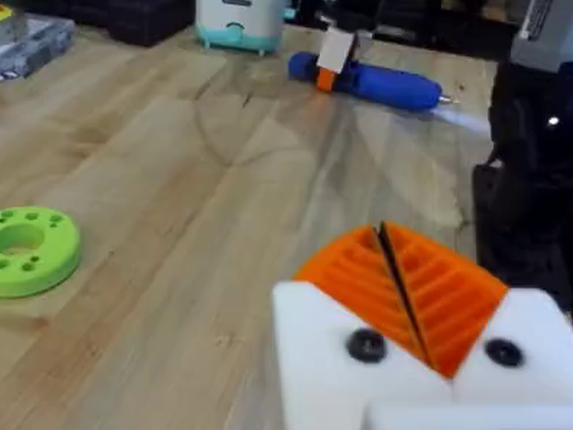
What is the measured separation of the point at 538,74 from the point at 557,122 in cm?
3.8

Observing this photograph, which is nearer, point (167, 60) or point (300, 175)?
point (300, 175)

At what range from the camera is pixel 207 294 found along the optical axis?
0.390 m

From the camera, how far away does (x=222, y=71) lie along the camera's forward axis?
734mm

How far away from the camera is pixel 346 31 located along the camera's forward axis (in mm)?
642

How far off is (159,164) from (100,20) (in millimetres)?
379

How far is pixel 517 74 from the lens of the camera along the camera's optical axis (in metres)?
0.417

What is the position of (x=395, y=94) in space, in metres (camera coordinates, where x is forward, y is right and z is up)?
(0.691, 0.140, 0.155)

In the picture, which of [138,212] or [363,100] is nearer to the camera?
[138,212]

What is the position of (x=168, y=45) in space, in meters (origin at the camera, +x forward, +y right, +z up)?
(0.793, -0.180, 0.258)

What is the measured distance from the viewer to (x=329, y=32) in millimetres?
649

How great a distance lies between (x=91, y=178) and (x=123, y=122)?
0.390 ft

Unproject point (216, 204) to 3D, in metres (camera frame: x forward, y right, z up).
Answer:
(0.480, -0.065, 0.009)

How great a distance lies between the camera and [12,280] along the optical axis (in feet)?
1.148

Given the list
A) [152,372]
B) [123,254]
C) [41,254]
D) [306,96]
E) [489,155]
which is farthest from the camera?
[306,96]

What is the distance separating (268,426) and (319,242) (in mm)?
181

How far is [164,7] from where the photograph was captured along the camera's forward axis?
77.3cm

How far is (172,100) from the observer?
64.4 centimetres

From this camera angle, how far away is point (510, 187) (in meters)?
0.450

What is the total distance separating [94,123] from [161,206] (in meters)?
0.173

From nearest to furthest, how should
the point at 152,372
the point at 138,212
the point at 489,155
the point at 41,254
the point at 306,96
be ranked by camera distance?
1. the point at 152,372
2. the point at 41,254
3. the point at 138,212
4. the point at 489,155
5. the point at 306,96

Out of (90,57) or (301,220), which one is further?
(90,57)

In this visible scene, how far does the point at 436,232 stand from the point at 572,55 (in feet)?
0.581
